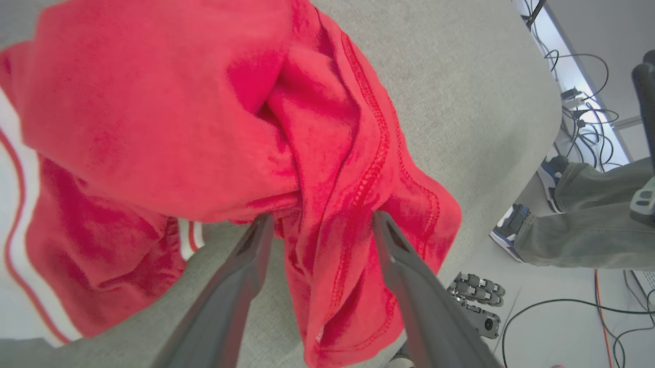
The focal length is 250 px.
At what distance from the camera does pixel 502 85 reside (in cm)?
29.9

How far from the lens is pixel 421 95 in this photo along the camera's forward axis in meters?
0.24

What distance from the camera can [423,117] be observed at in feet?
0.80

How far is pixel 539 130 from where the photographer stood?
31.5cm

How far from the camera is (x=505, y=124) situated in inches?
11.48

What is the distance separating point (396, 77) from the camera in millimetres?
236

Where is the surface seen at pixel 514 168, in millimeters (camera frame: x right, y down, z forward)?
(222, -10, 293)

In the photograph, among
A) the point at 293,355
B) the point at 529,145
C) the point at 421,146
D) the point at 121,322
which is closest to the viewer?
the point at 121,322

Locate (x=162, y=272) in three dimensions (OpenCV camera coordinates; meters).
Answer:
(-0.096, 0.056, 0.146)

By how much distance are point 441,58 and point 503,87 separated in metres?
0.10

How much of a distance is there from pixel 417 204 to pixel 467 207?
0.514 ft

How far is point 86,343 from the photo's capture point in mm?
135

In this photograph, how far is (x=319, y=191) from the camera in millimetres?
103

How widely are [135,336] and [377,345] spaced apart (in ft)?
0.47

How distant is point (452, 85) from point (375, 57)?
97mm

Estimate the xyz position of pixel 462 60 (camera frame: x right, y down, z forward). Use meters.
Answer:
(0.153, -0.132, 0.279)

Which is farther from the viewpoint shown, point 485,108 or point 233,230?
point 485,108

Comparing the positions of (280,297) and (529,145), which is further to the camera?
(529,145)

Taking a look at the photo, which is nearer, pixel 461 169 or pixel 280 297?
pixel 280 297

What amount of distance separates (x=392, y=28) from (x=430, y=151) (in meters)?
0.13

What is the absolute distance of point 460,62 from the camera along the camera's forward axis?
10.87 inches

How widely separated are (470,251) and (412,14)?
9.95 inches

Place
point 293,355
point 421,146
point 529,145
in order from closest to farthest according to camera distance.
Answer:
1. point 293,355
2. point 421,146
3. point 529,145
